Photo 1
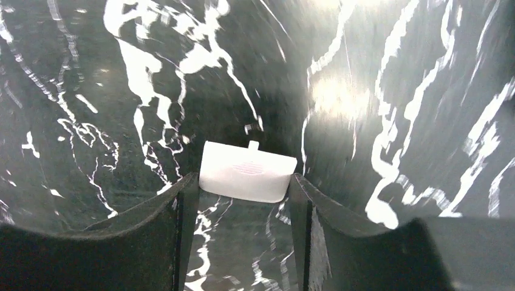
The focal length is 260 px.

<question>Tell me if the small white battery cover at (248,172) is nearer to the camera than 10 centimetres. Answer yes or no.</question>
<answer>no</answer>
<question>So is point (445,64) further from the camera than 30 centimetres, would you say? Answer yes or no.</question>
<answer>no</answer>
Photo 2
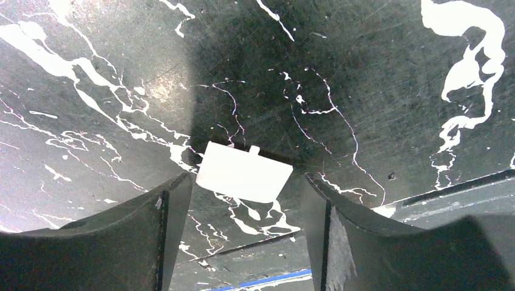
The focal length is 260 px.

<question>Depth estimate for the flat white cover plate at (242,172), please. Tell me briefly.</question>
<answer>Around 14.9 centimetres.</answer>
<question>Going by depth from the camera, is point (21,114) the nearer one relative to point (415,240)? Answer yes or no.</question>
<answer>no</answer>
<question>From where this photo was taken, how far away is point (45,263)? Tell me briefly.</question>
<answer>Around 4.9 centimetres.</answer>
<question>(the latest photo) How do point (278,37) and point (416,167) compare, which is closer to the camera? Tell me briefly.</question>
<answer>Point (278,37) is closer.</answer>
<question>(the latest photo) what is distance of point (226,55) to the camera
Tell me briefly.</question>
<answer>Roughly 10.8 centimetres.</answer>
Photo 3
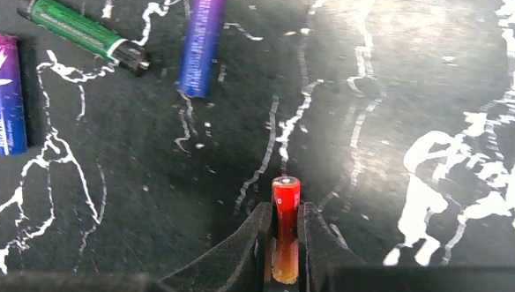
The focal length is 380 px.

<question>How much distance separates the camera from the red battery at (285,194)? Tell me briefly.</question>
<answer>It's roughly 13.9 centimetres from the lens.</answer>
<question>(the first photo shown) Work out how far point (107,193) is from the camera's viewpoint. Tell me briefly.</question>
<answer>I'd estimate 16.7 centimetres.</answer>
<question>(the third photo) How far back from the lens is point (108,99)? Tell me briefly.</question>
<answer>Roughly 15.3 centimetres from the viewpoint.</answer>
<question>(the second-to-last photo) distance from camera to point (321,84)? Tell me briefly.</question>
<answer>11.6 centimetres, roughly.</answer>
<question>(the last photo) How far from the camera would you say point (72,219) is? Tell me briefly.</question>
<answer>16.9 centimetres.</answer>
